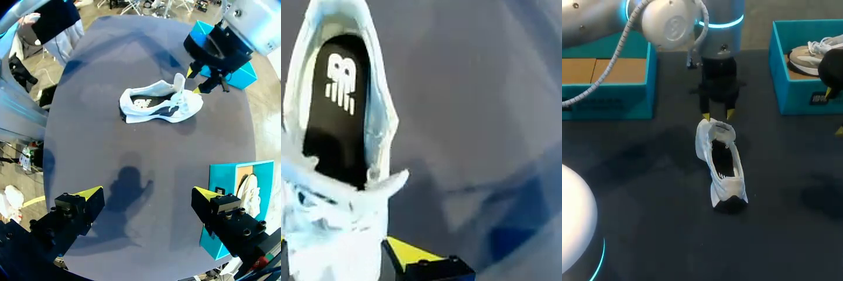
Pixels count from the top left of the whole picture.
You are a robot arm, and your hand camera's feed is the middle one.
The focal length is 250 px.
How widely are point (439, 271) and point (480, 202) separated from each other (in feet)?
0.739

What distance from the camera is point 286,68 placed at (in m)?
0.239

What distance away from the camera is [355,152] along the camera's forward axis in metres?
0.219

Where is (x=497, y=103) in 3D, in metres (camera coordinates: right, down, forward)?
(0.108, -0.050, 0.329)

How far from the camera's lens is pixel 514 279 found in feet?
1.031

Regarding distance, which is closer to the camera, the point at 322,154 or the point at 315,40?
the point at 315,40

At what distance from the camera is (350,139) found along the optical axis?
21.8 cm

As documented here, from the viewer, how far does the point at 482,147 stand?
31.1cm

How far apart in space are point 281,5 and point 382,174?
0.845ft

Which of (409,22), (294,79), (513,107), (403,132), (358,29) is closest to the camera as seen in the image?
(294,79)

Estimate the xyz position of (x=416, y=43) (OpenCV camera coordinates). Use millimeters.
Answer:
(0, -121, 299)

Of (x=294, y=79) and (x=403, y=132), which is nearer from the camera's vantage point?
(x=294, y=79)

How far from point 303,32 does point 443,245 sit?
0.879 ft

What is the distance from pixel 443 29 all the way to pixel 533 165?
22.6cm

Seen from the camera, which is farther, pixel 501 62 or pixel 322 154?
pixel 501 62

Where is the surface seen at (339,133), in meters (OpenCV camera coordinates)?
(-0.074, -0.007, 0.215)

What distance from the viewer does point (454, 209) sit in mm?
287

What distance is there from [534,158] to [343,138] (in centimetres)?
27.7

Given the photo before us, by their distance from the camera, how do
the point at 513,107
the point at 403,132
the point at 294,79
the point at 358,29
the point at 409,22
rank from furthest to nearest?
1. the point at 513,107
2. the point at 409,22
3. the point at 403,132
4. the point at 358,29
5. the point at 294,79

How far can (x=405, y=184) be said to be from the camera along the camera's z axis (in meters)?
0.269

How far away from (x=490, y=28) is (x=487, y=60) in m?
0.061

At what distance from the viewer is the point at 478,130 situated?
0.312 m

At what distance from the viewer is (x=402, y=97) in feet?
0.923
